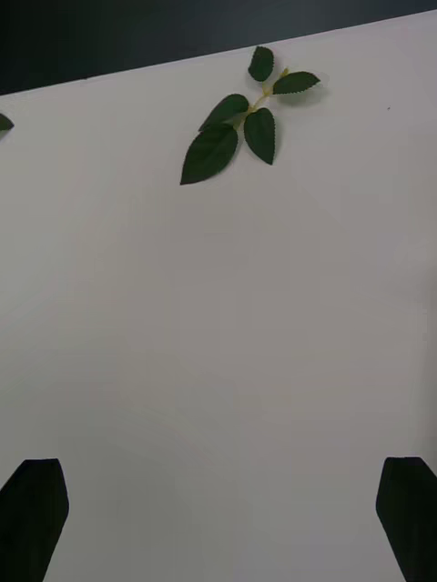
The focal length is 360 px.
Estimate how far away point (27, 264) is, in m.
0.453
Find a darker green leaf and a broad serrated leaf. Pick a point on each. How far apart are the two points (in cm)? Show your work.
Darker green leaf: pixel (209, 152), depth: about 36.2 cm
Broad serrated leaf: pixel (259, 130), depth: about 34.4 cm
Difference across the image: about 5.0 cm
Depth difference = 36.2 - 34.4 = 1.8 cm
Distance = sqrt(difference across the image^2 + depth difference^2) = sqrt(5.0^2 + 1.8^2) = 5.3 cm
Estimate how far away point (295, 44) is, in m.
0.350
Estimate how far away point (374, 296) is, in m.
0.287
